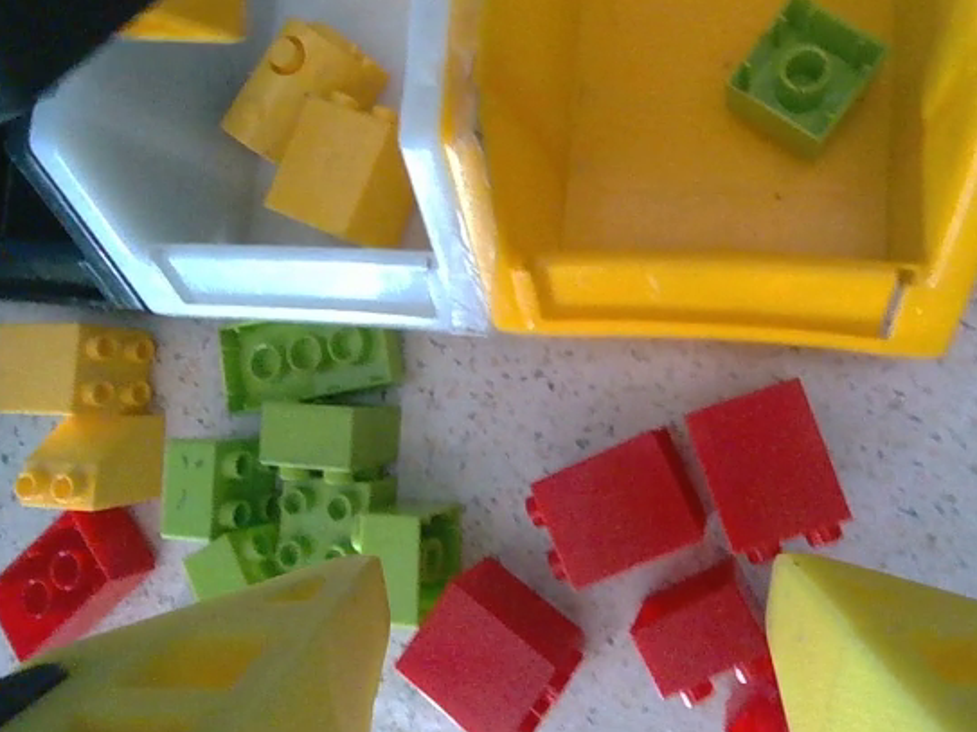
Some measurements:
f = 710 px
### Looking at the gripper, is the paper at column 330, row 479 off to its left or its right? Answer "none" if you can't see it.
none

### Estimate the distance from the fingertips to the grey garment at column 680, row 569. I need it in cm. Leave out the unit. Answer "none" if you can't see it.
none

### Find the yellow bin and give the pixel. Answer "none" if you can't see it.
column 708, row 297

